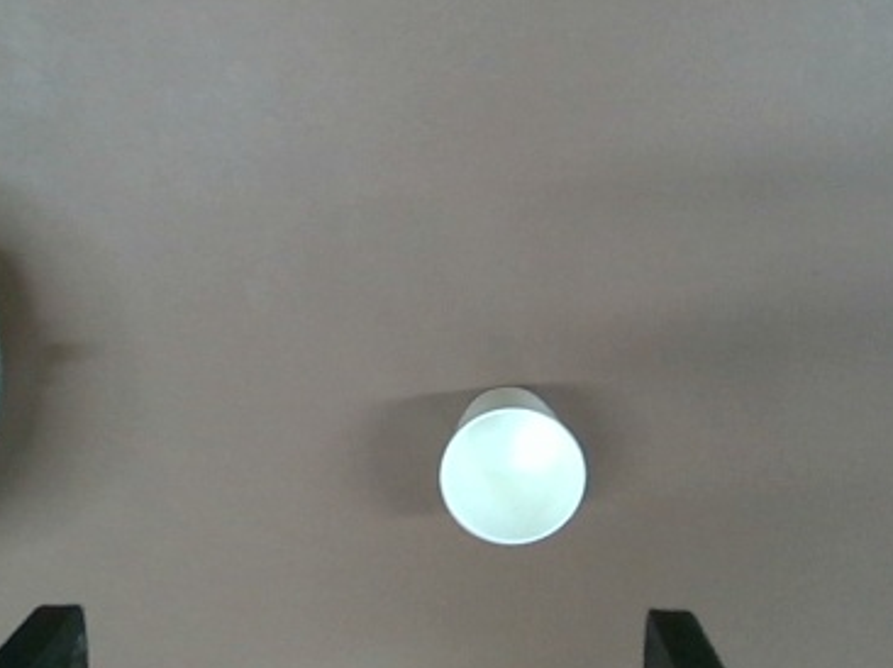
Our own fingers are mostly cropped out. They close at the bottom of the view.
Operator: how far is the cup at <511, 469> in front of gripper along the direction its pointing
Roughly is fine.
Robot: 13 inches in the pointing direction.
Operator: quick check: the cup at <511, 469> left or right of the tool tip
Robot: Right, no doubt.
